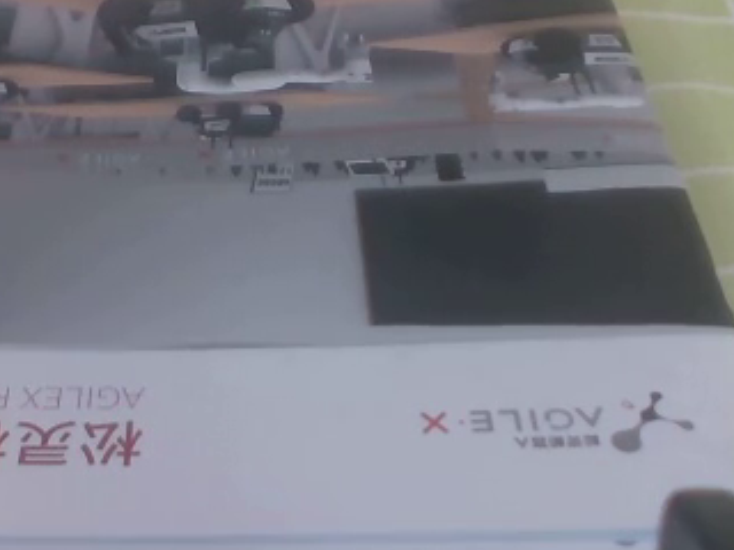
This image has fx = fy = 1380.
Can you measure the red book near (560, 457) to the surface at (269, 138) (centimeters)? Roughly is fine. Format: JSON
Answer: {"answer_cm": null}
